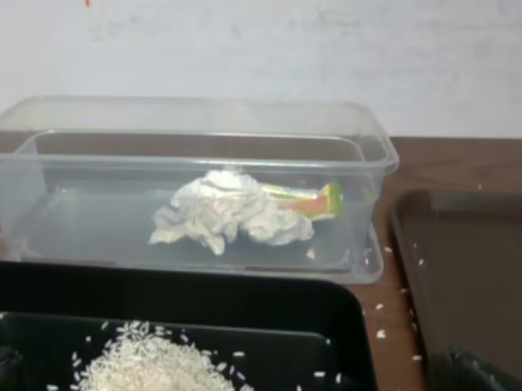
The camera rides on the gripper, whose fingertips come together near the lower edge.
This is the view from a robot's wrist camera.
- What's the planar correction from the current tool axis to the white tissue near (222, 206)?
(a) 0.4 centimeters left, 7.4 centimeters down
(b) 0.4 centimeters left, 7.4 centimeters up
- a
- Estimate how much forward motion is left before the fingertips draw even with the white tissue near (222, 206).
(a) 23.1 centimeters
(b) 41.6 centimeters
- a
